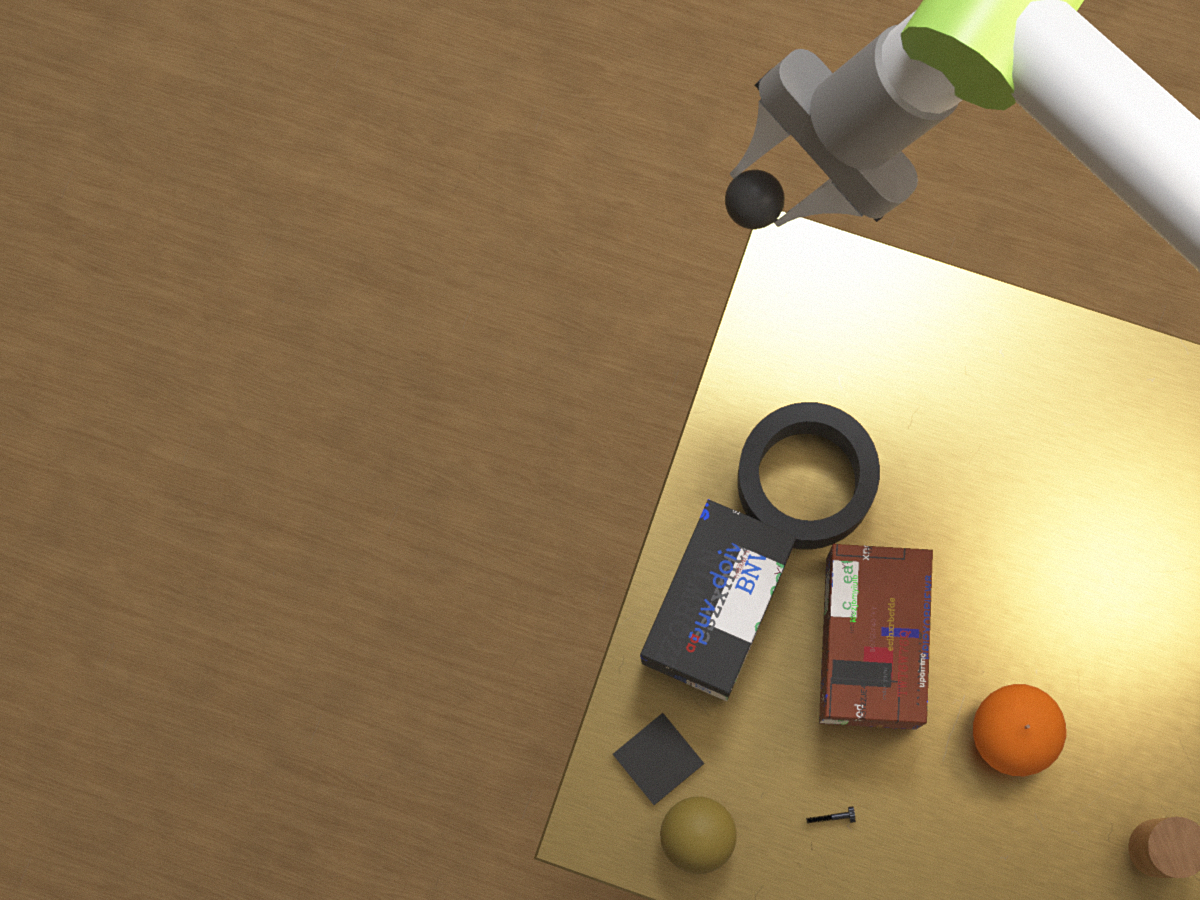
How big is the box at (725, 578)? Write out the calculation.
Physical span ≈ 13.0 cm
Endpoints: (682, 681), (751, 518)
Apparent span = sqrt((751 - 682)^2 + (681 - 518)^2) = 177 px
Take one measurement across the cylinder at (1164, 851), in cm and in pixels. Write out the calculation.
Physical span ≈ 4.1 cm
Endpoints: (1164, 818), (1164, 877)
Apparent span = 877 - 818 = 59 px
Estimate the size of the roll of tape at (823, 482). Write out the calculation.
Physical span ≈ 10.6 cm
Endpoints: (751, 432), (867, 512)
Apparent span = sqrt((867 - 751)^2 + (512 - 432)^2) = 141 px
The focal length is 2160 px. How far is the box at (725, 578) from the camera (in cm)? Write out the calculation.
Distance = focal length * physical span / apparent span = 2160 * 13.0 / 177 = 158.6 cm
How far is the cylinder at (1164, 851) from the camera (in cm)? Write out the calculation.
Distance = focal length * physical span / apparent span = 2160 * 4.1 / 59 = 150.1 cm
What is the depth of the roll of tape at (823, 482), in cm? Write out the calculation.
Distance = focal length * physical span / apparent span = 2160 * 10.6 / 141 = 162.4 cm
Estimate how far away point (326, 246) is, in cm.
268.7
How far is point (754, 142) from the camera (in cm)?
139.5
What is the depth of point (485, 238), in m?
2.681
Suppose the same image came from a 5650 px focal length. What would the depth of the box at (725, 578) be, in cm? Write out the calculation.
Distance = focal length * physical span / apparent span = 5650 * 13.0 / 177 = 415.0 cm
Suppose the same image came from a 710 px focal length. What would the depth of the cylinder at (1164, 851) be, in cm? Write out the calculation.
Distance = focal length * physical span / apparent span = 710 * 4.1 / 59 = 49.3 cm
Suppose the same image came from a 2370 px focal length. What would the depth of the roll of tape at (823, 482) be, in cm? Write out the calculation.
Distance = focal length * physical span / apparent span = 2370 * 10.6 / 141 = 178.2 cm
